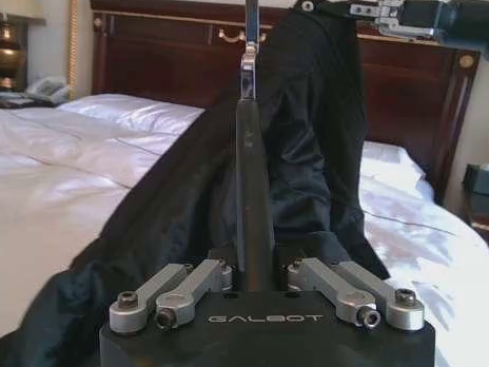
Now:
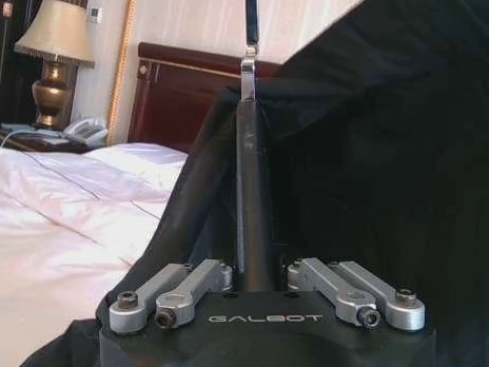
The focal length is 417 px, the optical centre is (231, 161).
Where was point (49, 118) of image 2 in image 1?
[7, 80]
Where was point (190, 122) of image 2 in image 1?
[151, 70]
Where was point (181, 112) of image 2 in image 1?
[141, 60]
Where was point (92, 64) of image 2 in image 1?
[43, 21]
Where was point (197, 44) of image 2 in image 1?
out of view
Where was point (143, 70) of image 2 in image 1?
[98, 22]
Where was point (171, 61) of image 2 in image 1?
[125, 11]
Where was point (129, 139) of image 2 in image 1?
[92, 92]
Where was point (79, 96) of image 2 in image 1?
[33, 55]
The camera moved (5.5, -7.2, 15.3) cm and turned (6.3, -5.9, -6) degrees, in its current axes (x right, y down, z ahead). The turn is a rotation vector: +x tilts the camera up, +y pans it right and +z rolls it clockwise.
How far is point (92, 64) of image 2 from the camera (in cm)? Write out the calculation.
Match in image 1: (43, 21)
Lens distortion: small
With the camera's turn undone = (43, 21) rotated by (-6.3, 5.9, 6) degrees = (109, 59)
Disparity in x = 109 - 92 = 17 px
Pixels from centre = 109 - 231 = -122 px
Depth = (focal length * move right - pixels from centre * move ahead) / disparity = (417 * 5.5 - (-122) * 15.3) / 17 = (2293.5 - (-1866.6)) / 17 = 4160.1 / 17 = 244.7 cm
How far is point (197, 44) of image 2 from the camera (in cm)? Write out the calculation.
Match in image 1: out of view, so can't triangulate
Depth by eye ~ 216.9 cm
